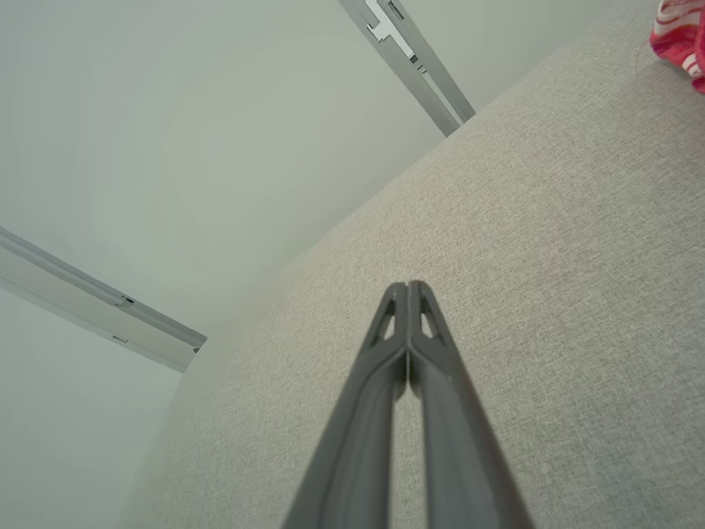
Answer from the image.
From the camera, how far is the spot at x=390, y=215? 406 mm
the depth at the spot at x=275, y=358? 408 mm
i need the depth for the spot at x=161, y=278 1097 mm
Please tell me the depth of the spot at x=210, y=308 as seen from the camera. 1166 mm
